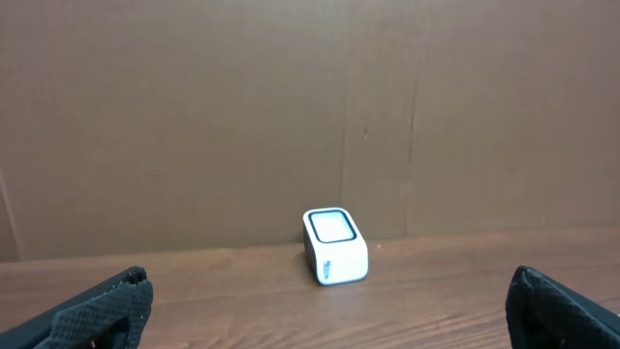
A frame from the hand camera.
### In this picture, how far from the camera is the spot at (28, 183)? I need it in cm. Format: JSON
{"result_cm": 58.6}

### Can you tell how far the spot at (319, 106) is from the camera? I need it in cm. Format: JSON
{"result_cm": 60.8}

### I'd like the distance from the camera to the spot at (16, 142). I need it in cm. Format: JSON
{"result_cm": 56.6}

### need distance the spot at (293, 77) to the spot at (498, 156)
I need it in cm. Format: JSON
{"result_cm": 47.7}

